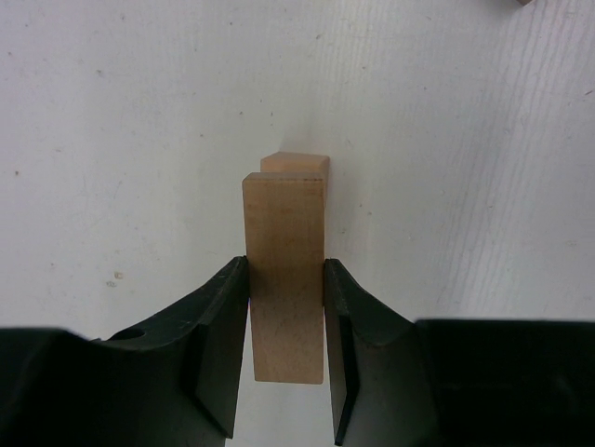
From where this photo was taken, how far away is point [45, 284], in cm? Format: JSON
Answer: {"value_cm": 28.0}
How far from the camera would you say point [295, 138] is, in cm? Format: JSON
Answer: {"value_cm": 20.1}
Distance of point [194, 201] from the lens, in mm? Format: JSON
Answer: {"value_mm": 228}
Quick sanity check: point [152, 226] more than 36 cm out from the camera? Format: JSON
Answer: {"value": false}
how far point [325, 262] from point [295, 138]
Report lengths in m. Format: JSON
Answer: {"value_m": 0.086}
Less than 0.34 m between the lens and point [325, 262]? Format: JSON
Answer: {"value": true}
